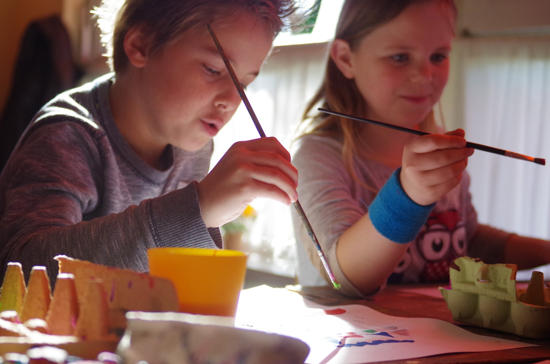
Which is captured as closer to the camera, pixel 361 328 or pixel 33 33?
pixel 361 328

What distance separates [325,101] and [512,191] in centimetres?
83

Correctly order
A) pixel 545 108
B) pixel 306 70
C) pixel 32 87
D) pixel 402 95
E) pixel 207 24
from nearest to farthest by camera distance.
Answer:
pixel 207 24 → pixel 402 95 → pixel 545 108 → pixel 306 70 → pixel 32 87

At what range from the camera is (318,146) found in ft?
4.07

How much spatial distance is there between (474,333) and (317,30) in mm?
1798

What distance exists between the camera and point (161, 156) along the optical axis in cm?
117

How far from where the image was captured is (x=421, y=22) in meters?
1.20

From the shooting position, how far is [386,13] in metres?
1.21

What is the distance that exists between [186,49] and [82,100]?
9.9 inches

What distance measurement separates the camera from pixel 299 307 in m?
0.77

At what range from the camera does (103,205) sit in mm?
975

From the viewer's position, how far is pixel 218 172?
70 cm

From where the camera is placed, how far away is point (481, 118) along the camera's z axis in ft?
6.21

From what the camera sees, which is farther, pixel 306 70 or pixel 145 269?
pixel 306 70

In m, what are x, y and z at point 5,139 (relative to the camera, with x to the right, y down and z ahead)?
(-1.38, -0.22, 3.02)

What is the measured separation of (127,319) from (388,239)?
60cm

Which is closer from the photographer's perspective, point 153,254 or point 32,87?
point 153,254

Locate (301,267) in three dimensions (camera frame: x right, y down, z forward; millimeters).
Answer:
(57, 188, 1277)

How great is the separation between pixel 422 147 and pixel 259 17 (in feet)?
1.21

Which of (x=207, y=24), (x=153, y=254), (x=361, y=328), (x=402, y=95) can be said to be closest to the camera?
(x=153, y=254)

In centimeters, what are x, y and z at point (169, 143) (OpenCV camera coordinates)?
(-21, -7, 115)

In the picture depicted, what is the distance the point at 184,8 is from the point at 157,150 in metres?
0.30

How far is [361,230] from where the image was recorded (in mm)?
929
